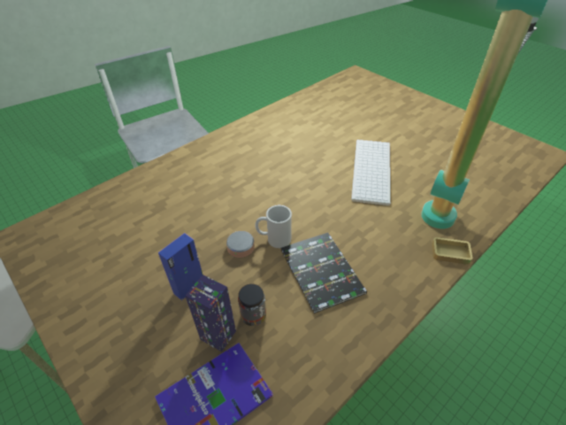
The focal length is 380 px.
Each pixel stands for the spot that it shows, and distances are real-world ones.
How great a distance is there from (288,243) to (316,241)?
0.09 m

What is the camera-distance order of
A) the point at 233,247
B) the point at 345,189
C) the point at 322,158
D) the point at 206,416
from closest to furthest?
the point at 206,416, the point at 233,247, the point at 345,189, the point at 322,158

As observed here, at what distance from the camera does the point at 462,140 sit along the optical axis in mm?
1039

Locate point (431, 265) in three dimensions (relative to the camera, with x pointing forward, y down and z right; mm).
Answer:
(1141, 156, 440)

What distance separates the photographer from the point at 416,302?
1053mm

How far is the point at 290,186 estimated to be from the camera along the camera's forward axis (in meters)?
1.40

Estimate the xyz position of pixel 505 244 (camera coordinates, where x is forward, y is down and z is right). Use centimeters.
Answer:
(222.9, 18.7, 128.9)

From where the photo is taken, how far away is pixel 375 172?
1.42 meters

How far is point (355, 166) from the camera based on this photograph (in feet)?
4.76

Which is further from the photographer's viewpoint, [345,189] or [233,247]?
[345,189]

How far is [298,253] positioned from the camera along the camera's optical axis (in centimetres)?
116.3

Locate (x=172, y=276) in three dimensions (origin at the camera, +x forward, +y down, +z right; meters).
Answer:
(0.990, 0.165, -0.286)

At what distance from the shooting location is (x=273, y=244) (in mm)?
1189

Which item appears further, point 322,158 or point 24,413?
point 24,413

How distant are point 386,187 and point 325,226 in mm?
285

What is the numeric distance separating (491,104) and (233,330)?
33.67 inches

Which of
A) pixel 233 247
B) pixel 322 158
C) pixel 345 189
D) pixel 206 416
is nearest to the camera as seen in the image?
pixel 206 416

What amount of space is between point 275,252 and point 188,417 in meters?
0.50

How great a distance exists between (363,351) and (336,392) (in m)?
0.12

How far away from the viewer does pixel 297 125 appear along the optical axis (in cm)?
168.2

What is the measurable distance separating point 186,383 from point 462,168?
921 mm

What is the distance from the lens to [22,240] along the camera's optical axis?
1227 millimetres

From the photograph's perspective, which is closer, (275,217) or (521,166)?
(275,217)
